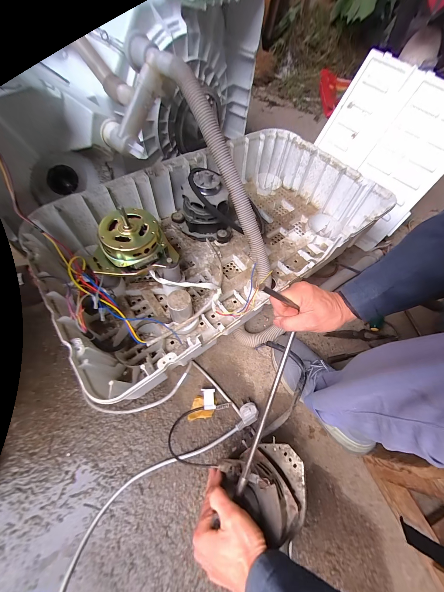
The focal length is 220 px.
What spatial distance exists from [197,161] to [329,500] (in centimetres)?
82.3

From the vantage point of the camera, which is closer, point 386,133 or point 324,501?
point 324,501

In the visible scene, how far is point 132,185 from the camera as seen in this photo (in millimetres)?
533

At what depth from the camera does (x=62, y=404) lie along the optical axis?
473mm

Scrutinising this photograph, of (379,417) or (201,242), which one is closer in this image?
(379,417)

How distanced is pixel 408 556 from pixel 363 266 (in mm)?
618

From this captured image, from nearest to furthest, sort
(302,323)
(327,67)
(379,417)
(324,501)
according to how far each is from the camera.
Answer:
(379,417) → (302,323) → (324,501) → (327,67)

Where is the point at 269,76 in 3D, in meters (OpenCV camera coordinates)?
(0.264, -1.212, 1.226)

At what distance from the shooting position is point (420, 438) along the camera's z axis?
20.0 centimetres

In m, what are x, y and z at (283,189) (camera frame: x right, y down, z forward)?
(0.198, -0.345, 0.717)

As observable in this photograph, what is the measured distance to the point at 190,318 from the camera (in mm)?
469

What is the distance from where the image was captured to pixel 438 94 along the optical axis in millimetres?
561

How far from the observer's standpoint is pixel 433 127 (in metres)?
0.584

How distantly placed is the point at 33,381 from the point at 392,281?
27.78 inches

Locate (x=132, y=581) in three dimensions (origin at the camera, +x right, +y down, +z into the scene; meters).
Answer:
(-0.147, 0.468, 0.363)

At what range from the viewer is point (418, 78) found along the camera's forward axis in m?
0.565

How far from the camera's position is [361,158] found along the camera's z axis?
0.667 m

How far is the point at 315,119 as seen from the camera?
3.681 feet

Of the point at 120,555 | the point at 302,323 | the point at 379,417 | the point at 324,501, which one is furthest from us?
the point at 324,501

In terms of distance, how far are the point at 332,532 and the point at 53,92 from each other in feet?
3.197

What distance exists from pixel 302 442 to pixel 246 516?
0.239 meters

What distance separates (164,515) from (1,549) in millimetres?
261
